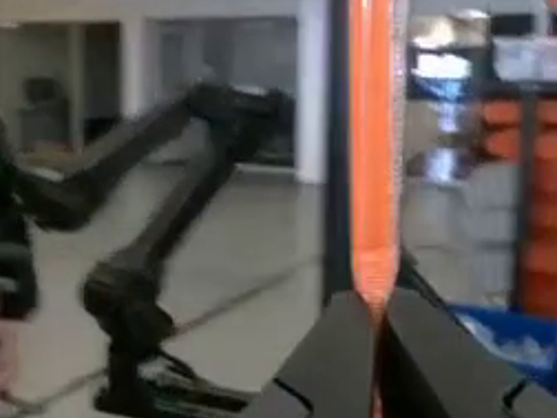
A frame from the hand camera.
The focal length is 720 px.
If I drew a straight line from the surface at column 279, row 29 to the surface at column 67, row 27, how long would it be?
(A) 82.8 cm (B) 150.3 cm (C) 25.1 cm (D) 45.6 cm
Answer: (B) 150.3 cm
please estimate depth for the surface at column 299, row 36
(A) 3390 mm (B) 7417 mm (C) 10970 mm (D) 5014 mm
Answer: (D) 5014 mm
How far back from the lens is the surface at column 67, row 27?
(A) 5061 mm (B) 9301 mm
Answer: (A) 5061 mm
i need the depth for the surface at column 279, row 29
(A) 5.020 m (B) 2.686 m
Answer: (A) 5.020 m
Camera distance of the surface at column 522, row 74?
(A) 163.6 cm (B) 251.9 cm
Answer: (B) 251.9 cm
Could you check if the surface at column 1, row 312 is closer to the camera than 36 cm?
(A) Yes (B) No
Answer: (B) No
